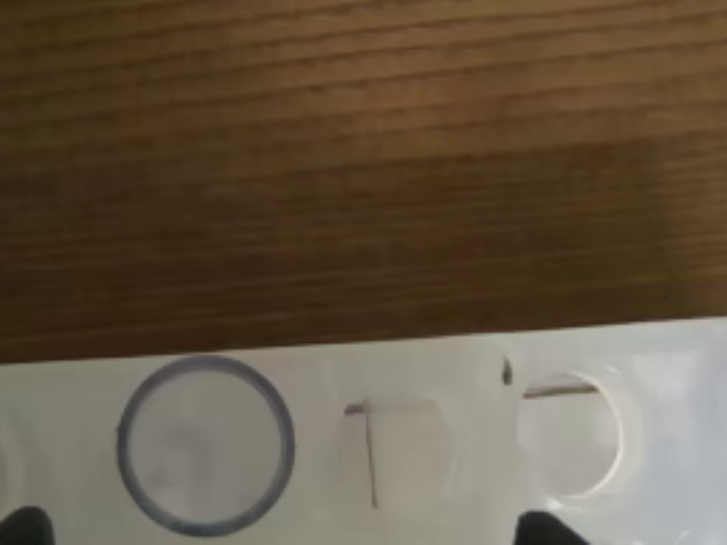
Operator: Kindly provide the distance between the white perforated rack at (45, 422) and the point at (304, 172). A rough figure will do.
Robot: 13 cm
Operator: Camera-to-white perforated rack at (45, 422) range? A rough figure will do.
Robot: 11 cm
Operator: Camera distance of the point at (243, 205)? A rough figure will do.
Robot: 22 cm
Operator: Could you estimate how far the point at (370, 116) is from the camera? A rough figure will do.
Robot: 24 cm
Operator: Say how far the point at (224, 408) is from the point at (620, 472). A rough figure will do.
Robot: 6 cm
